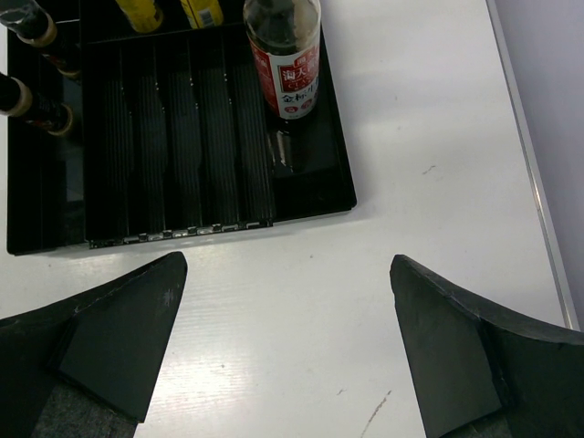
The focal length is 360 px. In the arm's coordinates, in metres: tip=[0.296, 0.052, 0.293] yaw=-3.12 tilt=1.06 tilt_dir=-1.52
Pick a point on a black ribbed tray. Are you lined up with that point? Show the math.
Black ribbed tray: at (183, 154)
Where the gripper would land if it went straight down: (309, 276)
Gap right in the picture ≈ -0.156 m
Gap up in the picture ≈ 0.149 m
Picture right, in the arm's axes = (cos(yaw), sin(yaw)) = (cos(-3.12), sin(-3.12)) = (-1.000, -0.022)
Picture up, in the arm's axes = (-sin(yaw), cos(yaw)) = (0.022, -1.000)
Move = gap right * picture right + gap up * picture up = -0.156 * (-1.000, -0.022) + 0.149 * (0.022, -1.000) = (0.159, -0.146) m
New position = tip + move = (0.296, 0.052) + (0.159, -0.146) = (0.455, -0.094) m
Length of the move = sqrt(0.159^2 + (-0.146)^2) = 0.216 m
Lined up (within 0.02 m)? 0.216 >= 0.02, so no
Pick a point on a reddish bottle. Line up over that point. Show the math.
Reddish bottle: at (283, 26)
Where the gripper would land if it went straight down: (309, 276)
Gap right in the picture ≈ -0.014 m
Gap up in the picture ≈ 0.190 m
Picture right, in the arm's axes = (cos(yaw), sin(yaw)) = (cos(-3.12), sin(-3.12)) = (-1.000, -0.022)
Picture up, in the arm's axes = (-sin(yaw), cos(yaw)) = (0.022, -1.000)
Move = gap right * picture right + gap up * picture up = -0.014 * (-1.000, -0.022) + 0.190 * (0.022, -1.000) = (0.018, -0.190) m
New position = tip + move = (0.296, 0.052) + (0.018, -0.190) = (0.314, -0.138) m
Length of the move = sqrt(0.018^2 + (-0.190)^2) = 0.191 m
Lined up before moving (within 0.02 m)? 0.191 >= 0.02, so no
